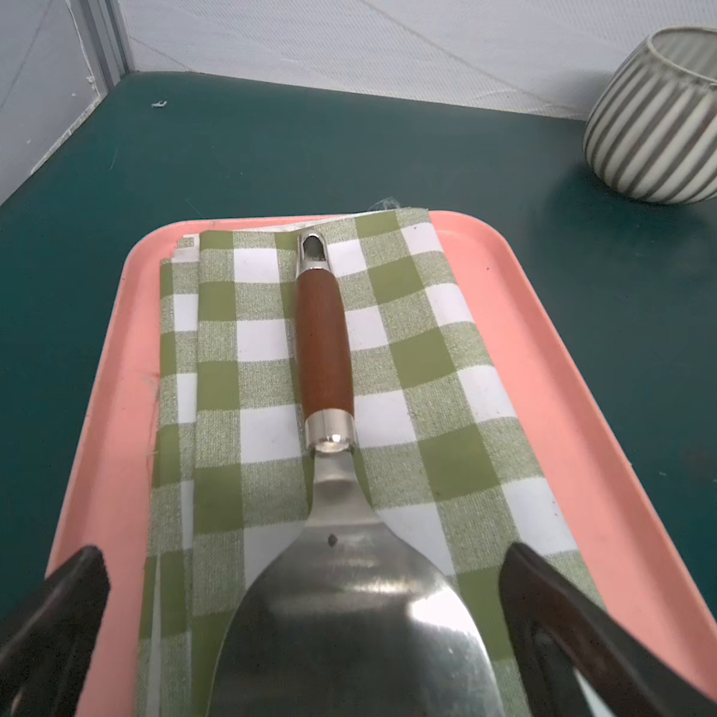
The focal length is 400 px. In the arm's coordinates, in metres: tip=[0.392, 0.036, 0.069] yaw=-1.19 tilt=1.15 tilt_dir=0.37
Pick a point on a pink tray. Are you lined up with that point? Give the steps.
Pink tray: at (655, 603)
Where the gripper would land if it went straight down: (302, 598)
Offset right in the picture ≈ 0.126 m
Offset up in the picture ≈ 0.001 m
Picture right, in the arm's axes = (cos(yaw), sin(yaw)) = (cos(-1.19), sin(-1.19)) = (0.372, -0.928)
Picture up, in the arm's axes = (-sin(yaw), cos(yaw)) = (0.928, 0.372)
Move = offset right · picture right + offset up · picture up = 0.126 · (0.372, -0.928) + 0.001 · (0.928, 0.372) = (0.048, -0.117) m
Goal = tip + move = (0.392, 0.036) + (0.048, -0.117) = (0.440, -0.081) m
Length of the move = √(0.048² + (-0.117)²) = 0.126 m
Lined up (within 0.02 m)? 0.126 ≥ 0.02, so no
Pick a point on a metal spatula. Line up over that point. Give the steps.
Metal spatula: at (352, 633)
Where the gripper would land if it went straight down: (302, 598)
Offset right in the picture ≈ 0.014 m
Offset up in the picture ≈ -0.008 m
Picture right, in the arm's axes = (cos(yaw), sin(yaw)) = (cos(-1.19), sin(-1.19)) = (0.372, -0.928)
Picture up, in the arm's axes = (-sin(yaw), cos(yaw)) = (0.928, 0.372)
Move = offset right · picture right + offset up · picture up = 0.014 · (0.372, -0.928) + (-0.008) · (0.928, 0.372) = (-0.002, -0.016) m
Goal = tip + move = (0.392, 0.036) + (-0.002, -0.016) = (0.390, 0.020) m
Length of the move = √((-0.002)² + (-0.016)²) = 0.016 m
Lined up before moving (within 0.02 m)? 0.016 < 0.02, so yes
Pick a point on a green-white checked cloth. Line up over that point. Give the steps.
Green-white checked cloth: at (452, 481)
Where the gripper would land if it went straight down: (302, 598)
Offset right in the picture ≈ 0.058 m
Offset up in the picture ≈ 0.038 m
Picture right, in the arm's axes = (cos(yaw), sin(yaw)) = (cos(-1.19), sin(-1.19)) = (0.372, -0.928)
Picture up, in the arm's axes = (-sin(yaw), cos(yaw)) = (0.928, 0.372)
Move = offset right · picture right + offset up · picture up = 0.058 · (0.372, -0.928) + 0.038 · (0.928, 0.372) = (0.057, -0.040) m
Goal = tip + move = (0.392, 0.036) + (0.057, -0.040) = (0.449, -0.004) m
Length of the move = √(0.057² + (-0.040)²) = 0.070 m
Lined up before moving (within 0.02 m)? 0.070 ≥ 0.02, so no
